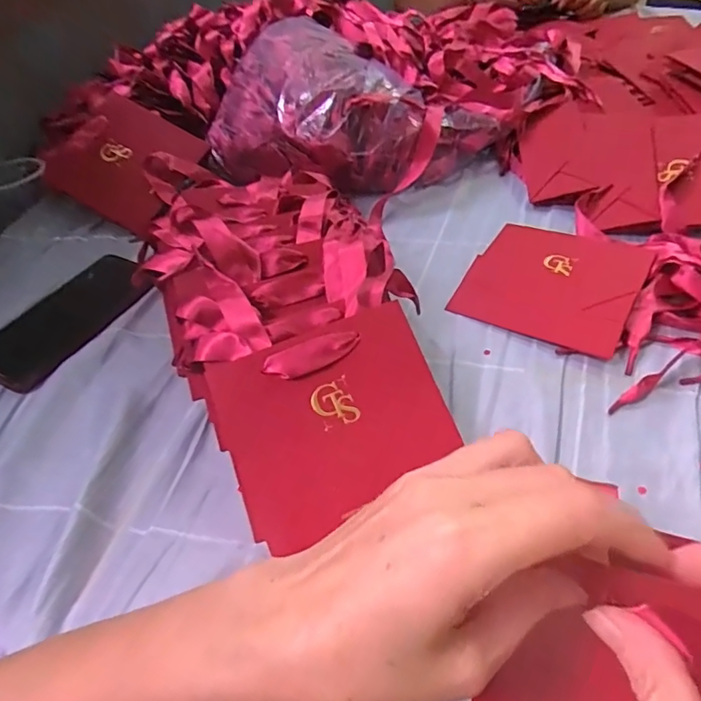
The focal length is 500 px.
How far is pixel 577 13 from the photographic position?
89.3cm

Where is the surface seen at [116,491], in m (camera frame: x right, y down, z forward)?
(-0.160, 0.096, 0.343)

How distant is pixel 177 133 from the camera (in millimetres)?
621

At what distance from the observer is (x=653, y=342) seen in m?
0.405

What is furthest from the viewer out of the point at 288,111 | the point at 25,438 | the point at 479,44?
the point at 479,44

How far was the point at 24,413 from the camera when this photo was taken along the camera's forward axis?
0.403m

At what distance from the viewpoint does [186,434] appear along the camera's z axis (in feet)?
1.244

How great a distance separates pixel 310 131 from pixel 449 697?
0.507 meters

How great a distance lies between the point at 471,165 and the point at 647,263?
0.865 ft

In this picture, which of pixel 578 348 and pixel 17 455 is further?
pixel 578 348

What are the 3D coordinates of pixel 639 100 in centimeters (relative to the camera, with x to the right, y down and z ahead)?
(35.2, -30.4, 61.2)

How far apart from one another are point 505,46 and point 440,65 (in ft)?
0.459

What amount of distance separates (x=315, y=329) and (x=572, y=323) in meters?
0.223

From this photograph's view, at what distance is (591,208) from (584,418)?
259 millimetres

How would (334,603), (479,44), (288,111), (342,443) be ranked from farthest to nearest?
1. (479,44)
2. (288,111)
3. (342,443)
4. (334,603)

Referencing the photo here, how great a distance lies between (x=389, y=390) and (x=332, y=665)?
0.203 meters

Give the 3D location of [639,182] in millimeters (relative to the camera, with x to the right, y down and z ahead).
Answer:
(293, -170, 510)

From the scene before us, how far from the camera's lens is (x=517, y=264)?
1.527 feet

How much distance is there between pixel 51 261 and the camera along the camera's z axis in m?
0.547

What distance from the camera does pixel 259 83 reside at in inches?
23.19

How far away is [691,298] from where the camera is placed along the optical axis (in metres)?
0.423

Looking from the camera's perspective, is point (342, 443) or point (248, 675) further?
point (342, 443)

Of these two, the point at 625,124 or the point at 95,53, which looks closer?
the point at 625,124
